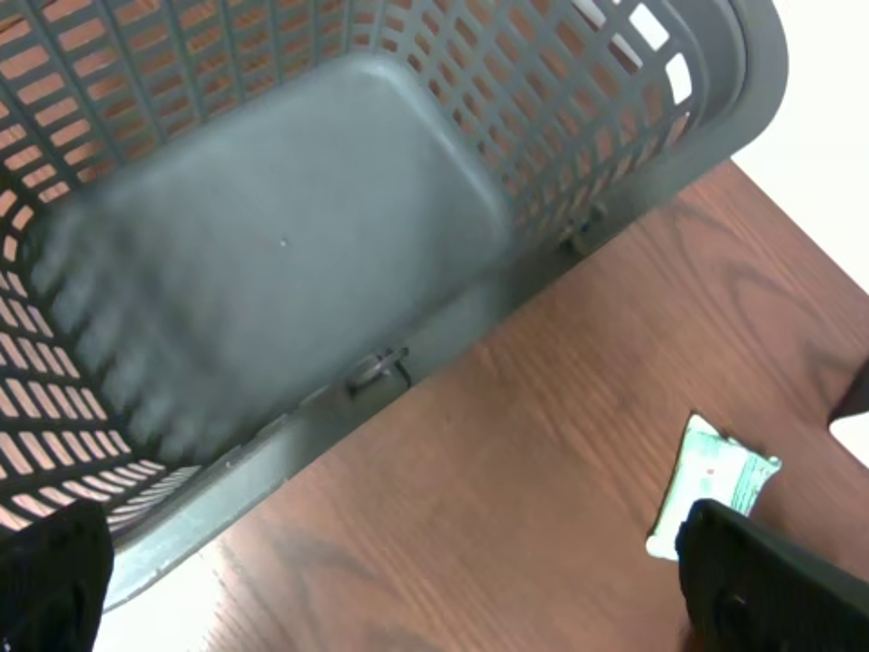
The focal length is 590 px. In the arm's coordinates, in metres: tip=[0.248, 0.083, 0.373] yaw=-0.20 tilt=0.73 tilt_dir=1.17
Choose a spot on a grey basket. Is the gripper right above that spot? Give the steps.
Grey basket: pixel (118, 341)
Going straight down, the gripper lands at: (297, 489)
Gap right in the image ≈ -0.146 m
Gap up in the image ≈ 0.111 m
Image right, in the arm's axes = (cos(yaw), sin(yaw)) = (cos(-0.20), sin(-0.20)) = (0.980, -0.199)
Image up, in the arm's axes = (-sin(yaw), cos(yaw)) = (0.199, 0.980)
Move = gap right · image right + gap up · image up = -0.146 · (0.980, -0.199) + 0.111 · (0.199, 0.980) = (-0.121, 0.138) m
Target = tip + move = (0.248, 0.083) + (-0.121, 0.138) = (0.127, 0.221) m
Length of the move = √((-0.121)² + 0.138²) = 0.184 m
Lined up (within 0.02 m)? 0.184 ≥ 0.02, so no
